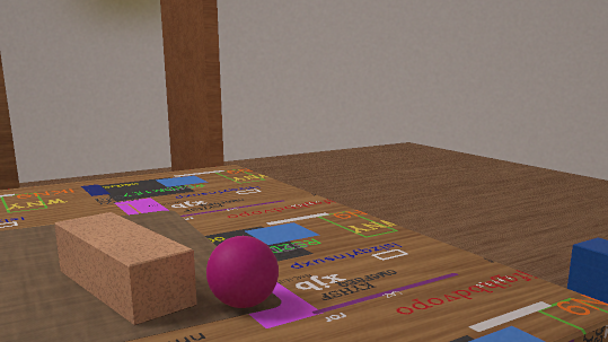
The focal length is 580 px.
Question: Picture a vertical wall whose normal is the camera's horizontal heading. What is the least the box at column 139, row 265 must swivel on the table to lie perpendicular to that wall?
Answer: Around 42 deg

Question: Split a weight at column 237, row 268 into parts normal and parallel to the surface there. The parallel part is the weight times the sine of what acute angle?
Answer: Around 63 deg

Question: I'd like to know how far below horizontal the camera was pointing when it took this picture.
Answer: Around 11 deg

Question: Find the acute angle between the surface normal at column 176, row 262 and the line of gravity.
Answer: Around 90 deg

